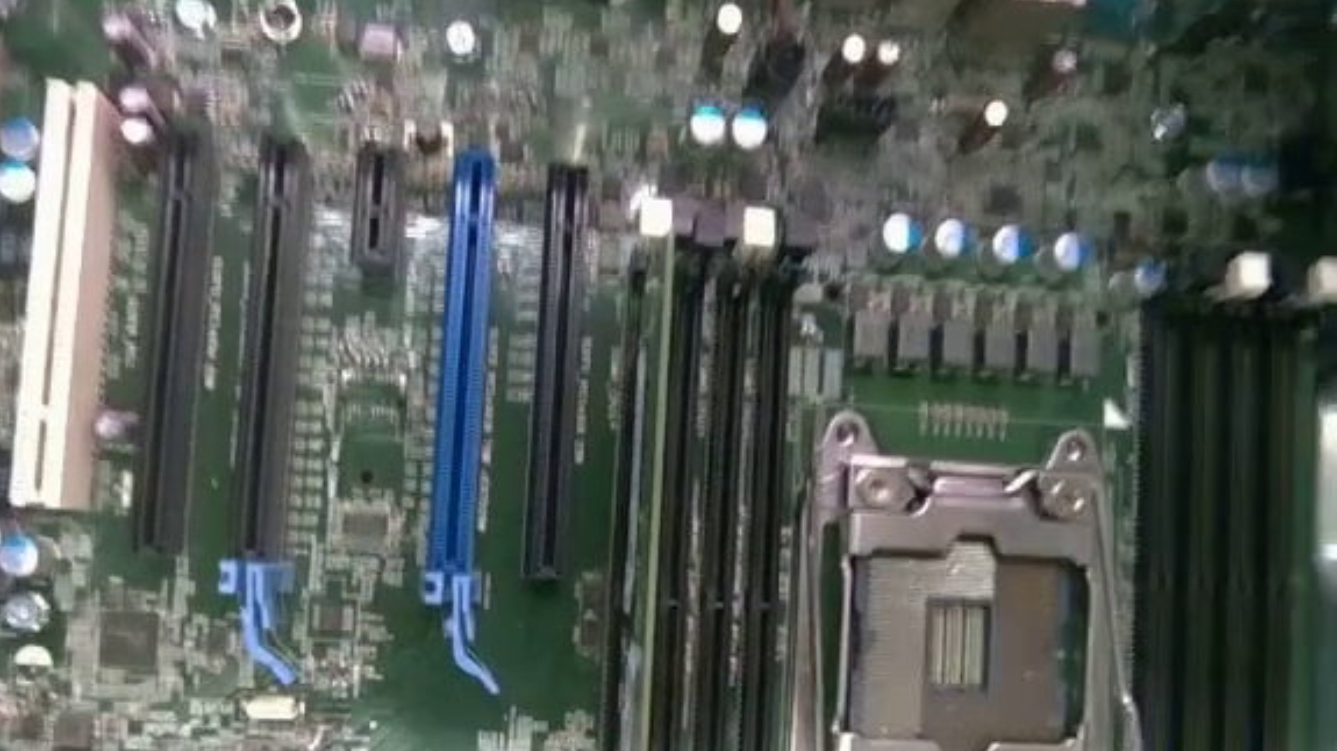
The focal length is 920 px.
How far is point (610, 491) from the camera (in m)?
0.204
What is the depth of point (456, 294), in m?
0.197
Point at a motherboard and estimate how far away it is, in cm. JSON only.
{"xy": [728, 391], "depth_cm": 20.5}
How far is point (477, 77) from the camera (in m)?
0.206
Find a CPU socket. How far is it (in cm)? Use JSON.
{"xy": [961, 689], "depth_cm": 20.7}
